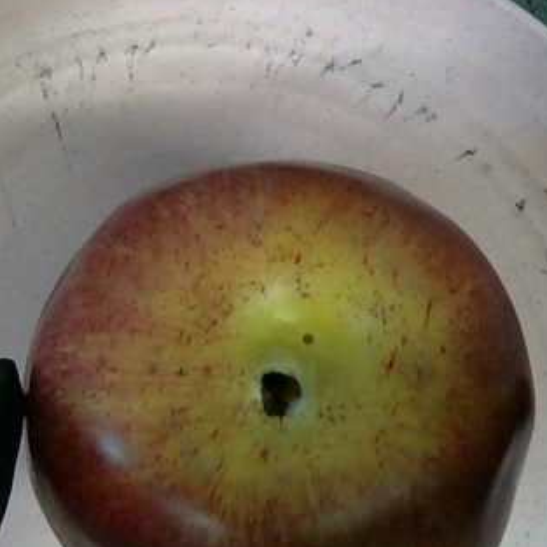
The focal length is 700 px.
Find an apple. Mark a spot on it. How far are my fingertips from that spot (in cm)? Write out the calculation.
Where the fingertips would meet: pixel (296, 391), depth ~ 10.2 cm
Apple: pixel (280, 373), depth ~ 8.6 cm
Forward = object depth - fingertip depth = 8.6 - 10.2 = -1.6 cm
Right of the fingertips ~ -0.3 cm
Down from the fingertips ~ -0.6 cm
Straight-line distance = sqrt(forward**2 + right**2 + down**2) = sqrt((-1.6)**2 + (-0.3)**2 + (-0.6)**2) = 1.7 cm
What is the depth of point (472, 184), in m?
0.171
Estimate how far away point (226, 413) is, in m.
0.083
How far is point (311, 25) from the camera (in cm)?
17.1
